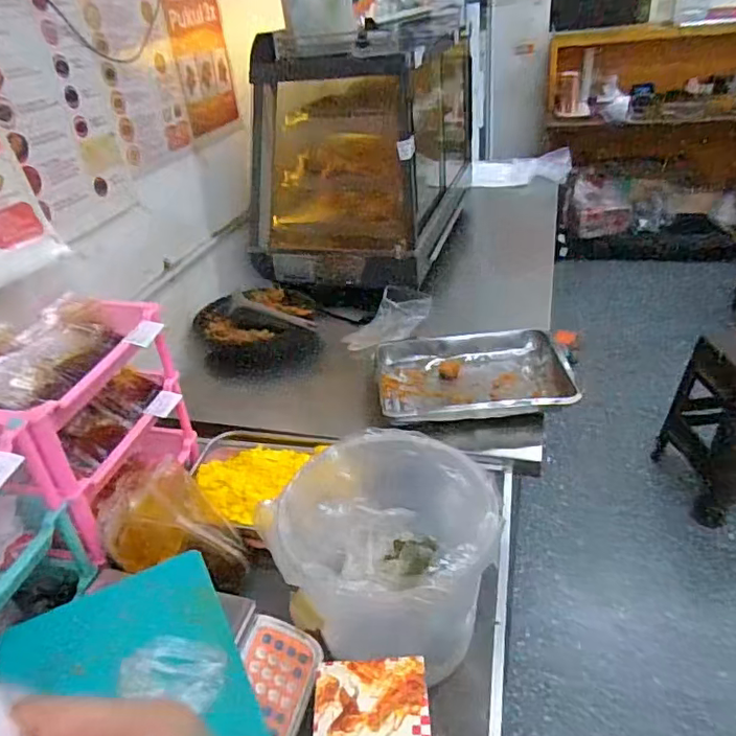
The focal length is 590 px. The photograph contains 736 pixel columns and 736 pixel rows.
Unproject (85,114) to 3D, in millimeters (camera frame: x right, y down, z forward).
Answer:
(-523, -469, 1085)

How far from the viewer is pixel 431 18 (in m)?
1.637

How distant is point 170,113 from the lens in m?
1.336

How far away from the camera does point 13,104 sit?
942 mm

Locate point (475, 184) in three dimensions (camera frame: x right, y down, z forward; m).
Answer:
(0.426, -0.729, 2.332)

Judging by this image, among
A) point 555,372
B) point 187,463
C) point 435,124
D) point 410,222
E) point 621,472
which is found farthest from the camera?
point 621,472

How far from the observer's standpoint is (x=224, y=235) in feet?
5.267

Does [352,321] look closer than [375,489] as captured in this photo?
No

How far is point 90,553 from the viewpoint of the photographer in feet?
2.652

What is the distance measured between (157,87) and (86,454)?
84.6 cm

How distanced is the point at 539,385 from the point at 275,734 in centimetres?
79.4

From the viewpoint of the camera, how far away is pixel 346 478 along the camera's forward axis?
2.584 feet

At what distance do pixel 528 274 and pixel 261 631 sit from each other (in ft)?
6.332

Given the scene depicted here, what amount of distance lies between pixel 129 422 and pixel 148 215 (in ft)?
1.796

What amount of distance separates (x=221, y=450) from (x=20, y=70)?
70.3cm

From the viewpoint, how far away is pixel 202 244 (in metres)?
1.541

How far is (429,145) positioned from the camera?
5.521 feet

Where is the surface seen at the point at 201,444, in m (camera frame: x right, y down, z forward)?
(-0.305, 0.141, 1.075)

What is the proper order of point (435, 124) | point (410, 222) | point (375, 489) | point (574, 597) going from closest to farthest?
point (375, 489) < point (410, 222) < point (435, 124) < point (574, 597)

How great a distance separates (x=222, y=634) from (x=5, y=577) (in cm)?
27.0

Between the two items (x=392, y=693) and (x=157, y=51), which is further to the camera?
(x=157, y=51)

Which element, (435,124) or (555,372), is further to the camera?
(435,124)

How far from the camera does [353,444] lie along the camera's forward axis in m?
0.776
